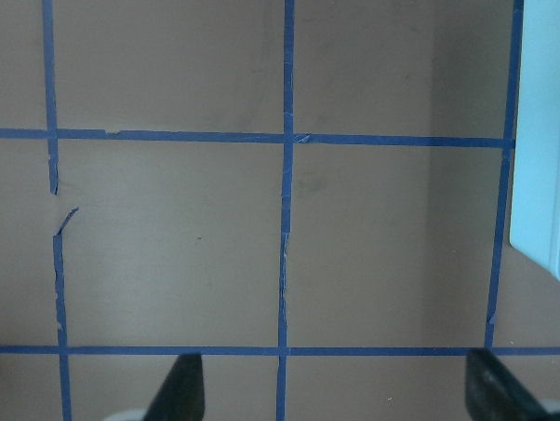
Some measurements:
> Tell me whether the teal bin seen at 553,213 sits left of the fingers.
no
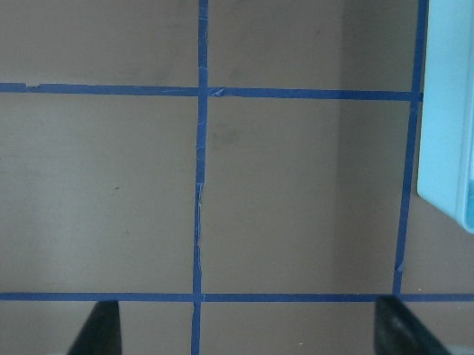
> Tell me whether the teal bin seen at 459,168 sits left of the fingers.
no
